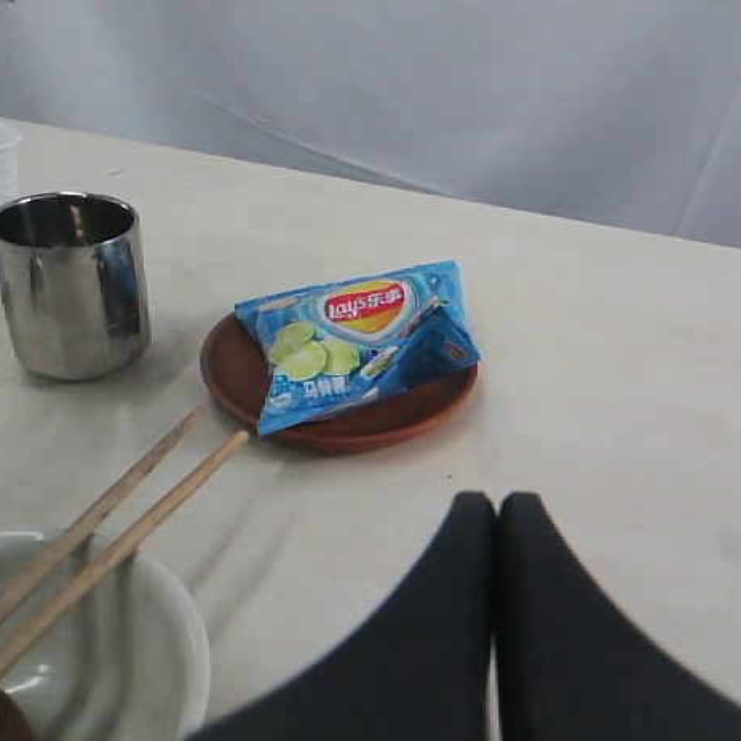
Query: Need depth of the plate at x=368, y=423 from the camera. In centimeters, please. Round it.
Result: ~41 centimeters
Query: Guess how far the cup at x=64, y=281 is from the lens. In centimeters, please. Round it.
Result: ~38 centimeters
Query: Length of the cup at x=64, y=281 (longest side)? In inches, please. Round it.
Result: ~4 inches
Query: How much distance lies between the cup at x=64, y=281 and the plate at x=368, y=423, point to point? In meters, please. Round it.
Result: ~0.16 meters
